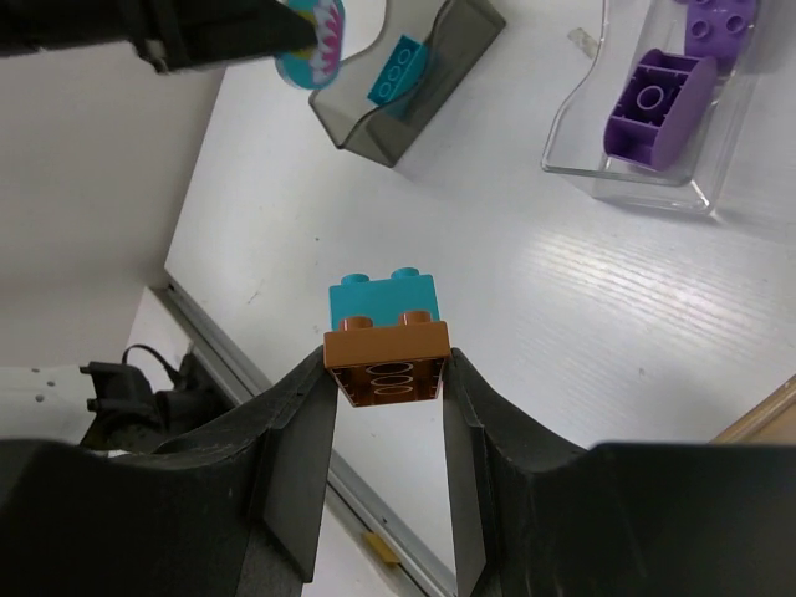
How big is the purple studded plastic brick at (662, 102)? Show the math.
True size ≈ 6.1 cm
Opposite edges: (632, 161), (687, 57)
Apparent size = √((687 - 632)² + (161 - 57)²) = 118 px
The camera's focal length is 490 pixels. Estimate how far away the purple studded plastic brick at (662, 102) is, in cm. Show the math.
Depth = focal length × true size / apparent size = 490 × 6.1 / 118 = 25.3 cm
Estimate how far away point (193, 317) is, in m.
0.671
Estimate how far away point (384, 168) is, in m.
0.455
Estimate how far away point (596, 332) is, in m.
0.306
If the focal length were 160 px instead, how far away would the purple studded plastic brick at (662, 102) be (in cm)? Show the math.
Depth = focal length × true size / apparent size = 160 × 6.1 / 118 = 8.3 cm
